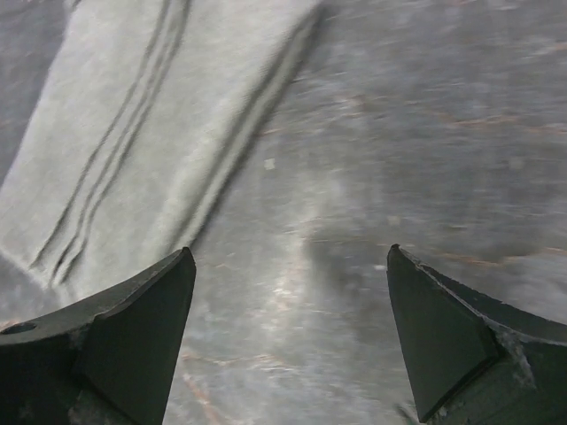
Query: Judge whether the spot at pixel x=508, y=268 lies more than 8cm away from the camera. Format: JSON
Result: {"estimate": true}
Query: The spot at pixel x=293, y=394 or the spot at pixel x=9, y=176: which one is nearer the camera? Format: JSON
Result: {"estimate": "spot at pixel x=293, y=394"}
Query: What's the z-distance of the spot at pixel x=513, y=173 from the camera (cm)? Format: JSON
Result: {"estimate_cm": 16.2}
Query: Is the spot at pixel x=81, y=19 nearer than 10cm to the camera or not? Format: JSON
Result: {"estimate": false}
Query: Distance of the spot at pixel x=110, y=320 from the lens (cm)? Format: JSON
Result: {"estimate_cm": 8.3}
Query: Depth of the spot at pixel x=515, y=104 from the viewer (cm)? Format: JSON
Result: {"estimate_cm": 16.2}
